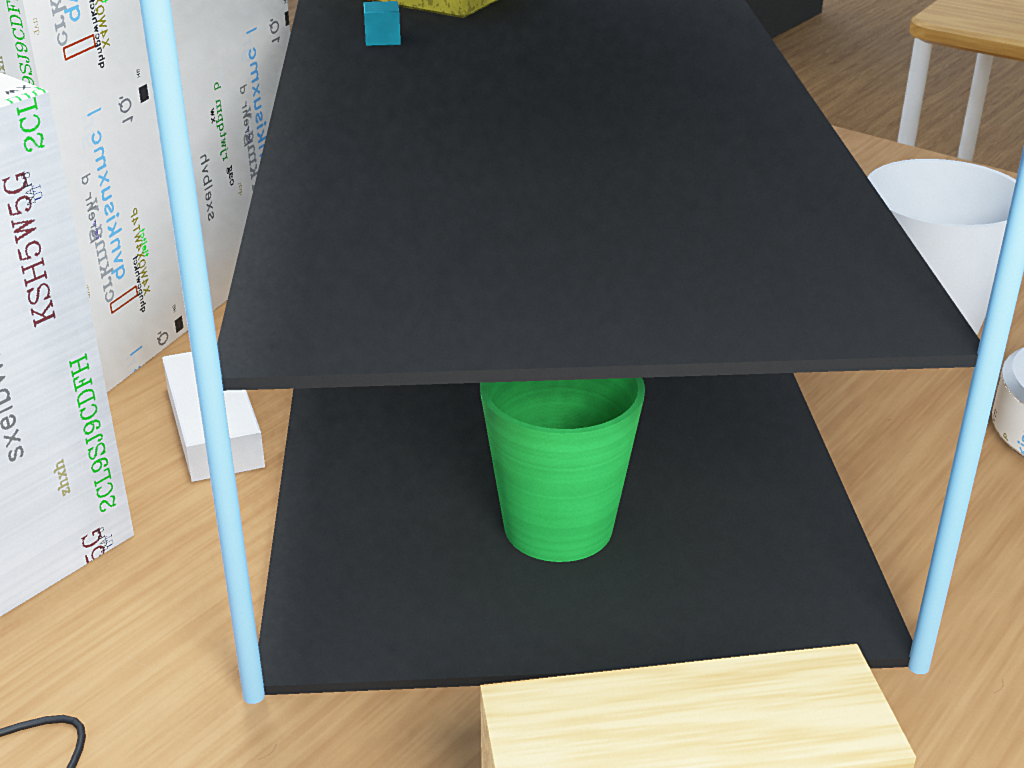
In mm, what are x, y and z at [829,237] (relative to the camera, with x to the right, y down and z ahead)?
(128, -59, 540)

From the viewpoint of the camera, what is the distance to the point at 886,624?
1.832ft

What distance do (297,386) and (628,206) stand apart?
0.181 m

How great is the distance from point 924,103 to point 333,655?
2797 millimetres

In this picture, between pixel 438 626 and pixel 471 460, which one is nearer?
pixel 438 626

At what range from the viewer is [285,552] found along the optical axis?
0.596m

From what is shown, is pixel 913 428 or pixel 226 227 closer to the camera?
pixel 913 428

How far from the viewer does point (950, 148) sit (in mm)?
2823

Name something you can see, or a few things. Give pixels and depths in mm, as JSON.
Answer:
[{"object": "cup", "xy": [561, 466], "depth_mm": 553}]

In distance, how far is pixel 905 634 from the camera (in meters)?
0.553

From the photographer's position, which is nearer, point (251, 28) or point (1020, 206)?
point (1020, 206)

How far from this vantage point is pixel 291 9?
361.3 cm

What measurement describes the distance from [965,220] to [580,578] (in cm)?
35.4

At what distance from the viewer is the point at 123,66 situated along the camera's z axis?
2.184 ft

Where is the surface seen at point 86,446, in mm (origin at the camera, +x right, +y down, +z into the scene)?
(-182, 27, 572)

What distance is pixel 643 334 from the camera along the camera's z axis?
47.5cm

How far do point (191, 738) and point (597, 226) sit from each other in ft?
0.843

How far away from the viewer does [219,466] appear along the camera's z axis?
0.464m
